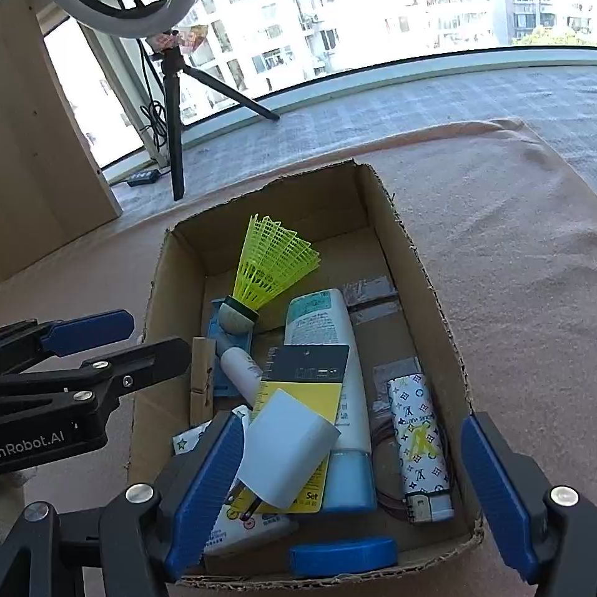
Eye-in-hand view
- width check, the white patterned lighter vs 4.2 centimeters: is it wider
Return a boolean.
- false
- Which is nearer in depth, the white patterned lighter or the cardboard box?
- the white patterned lighter
